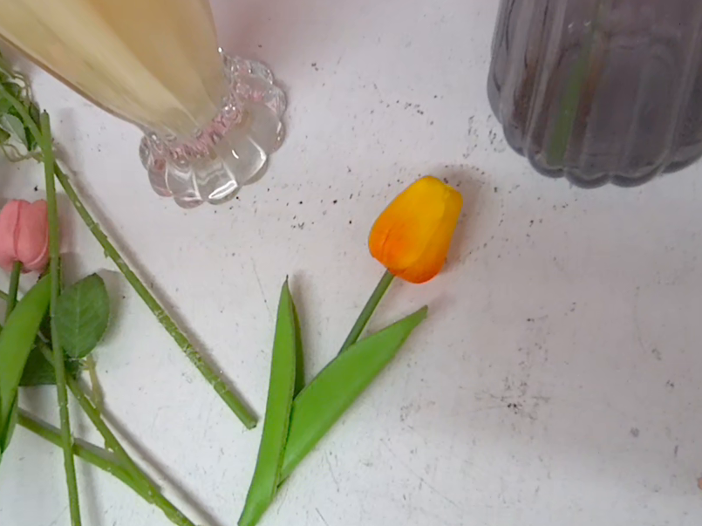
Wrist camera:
[request] Width across the orange tulip at 410,237, please. Tell me briefly.
[reply] I'd estimate 1.3 inches.
[request] How far back from the lens is the orange tulip at 410,237? Tell me briefly.
[reply] Its depth is about 10.3 inches.
[request] What distance separates the pink tulip at 20,226 from the camera? Tell me briefly.
[reply] Estimated at 13.9 inches.
